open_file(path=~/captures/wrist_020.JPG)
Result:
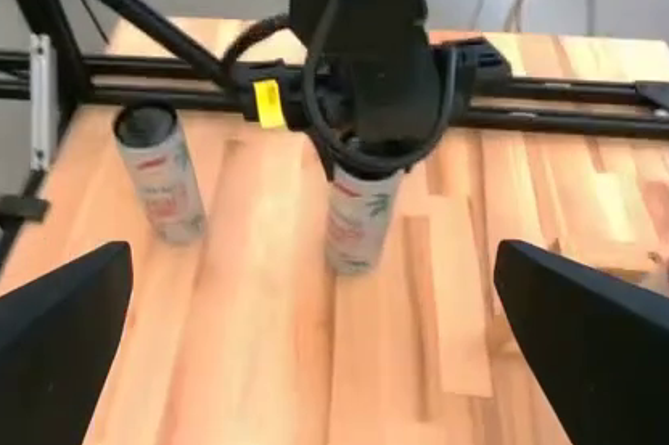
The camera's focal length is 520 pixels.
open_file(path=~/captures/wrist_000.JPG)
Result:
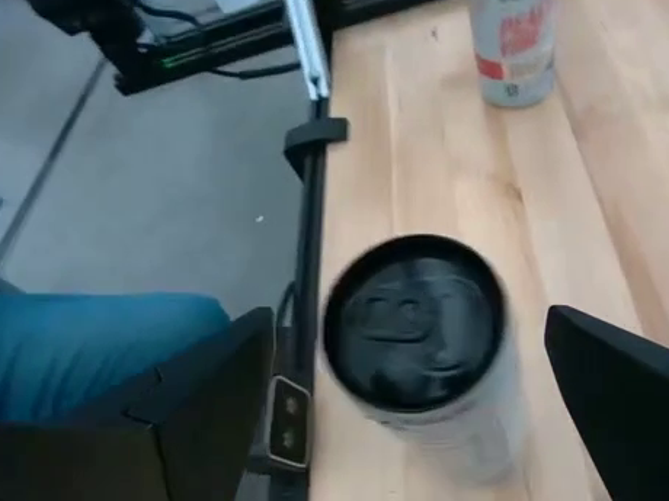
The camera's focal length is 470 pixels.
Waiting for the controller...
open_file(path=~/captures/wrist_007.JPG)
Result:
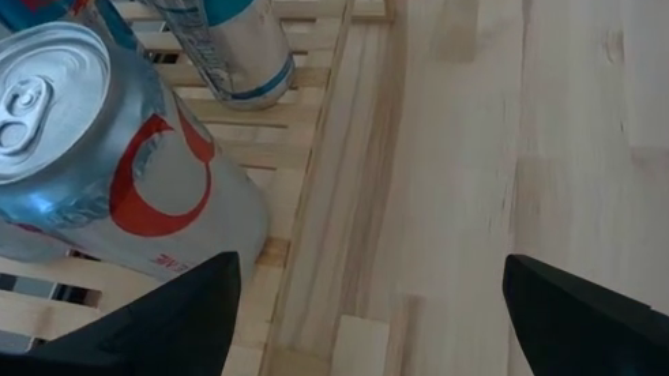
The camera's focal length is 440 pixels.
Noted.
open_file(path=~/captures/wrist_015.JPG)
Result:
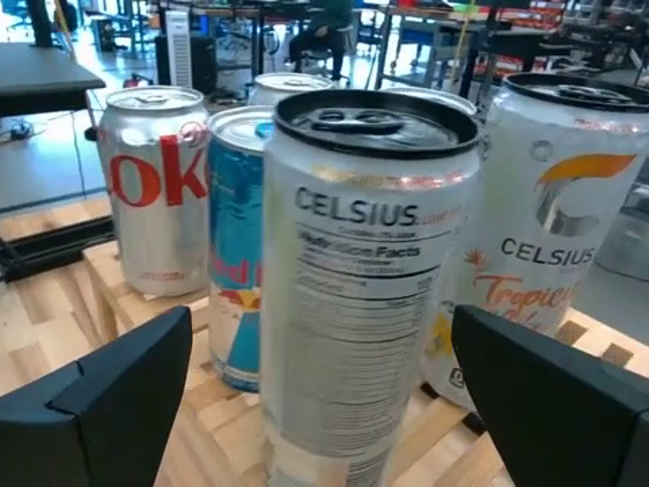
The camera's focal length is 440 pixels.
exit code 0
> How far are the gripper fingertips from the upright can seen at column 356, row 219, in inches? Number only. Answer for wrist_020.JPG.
12.7
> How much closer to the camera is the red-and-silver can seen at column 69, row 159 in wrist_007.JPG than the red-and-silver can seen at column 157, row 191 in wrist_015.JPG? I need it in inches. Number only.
5.1
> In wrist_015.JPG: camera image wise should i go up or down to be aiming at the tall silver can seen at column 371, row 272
up
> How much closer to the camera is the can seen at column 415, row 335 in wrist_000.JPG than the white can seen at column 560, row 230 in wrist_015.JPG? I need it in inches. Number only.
1.5
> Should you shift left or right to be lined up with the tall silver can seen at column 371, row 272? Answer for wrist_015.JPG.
right
